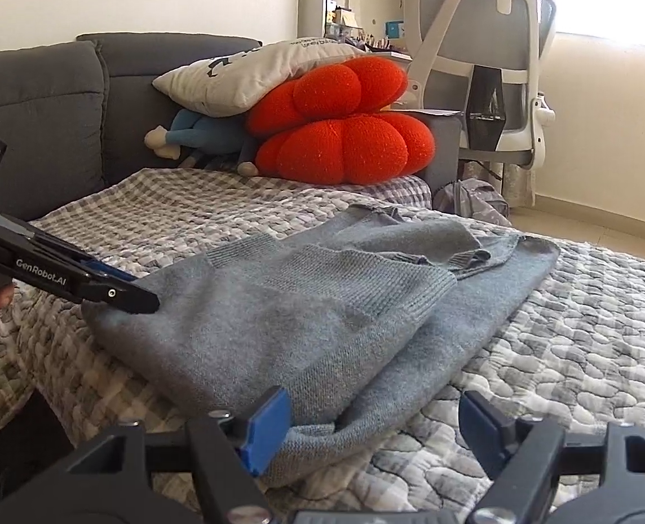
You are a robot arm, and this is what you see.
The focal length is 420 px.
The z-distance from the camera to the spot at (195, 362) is 199 mm.
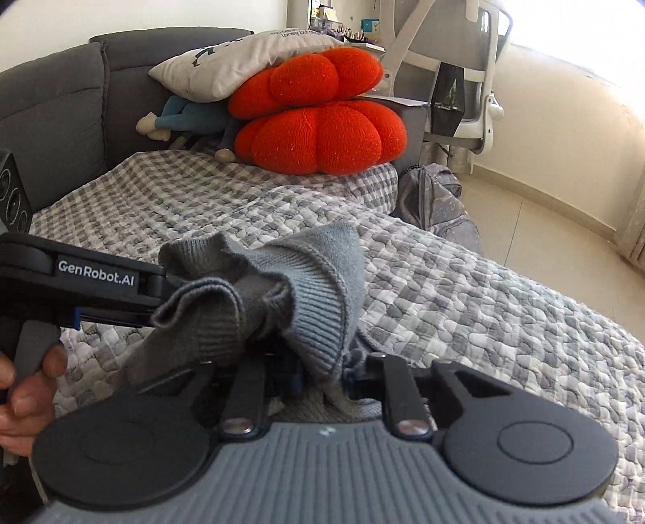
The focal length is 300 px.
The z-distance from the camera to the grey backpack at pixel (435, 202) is 708 mm.
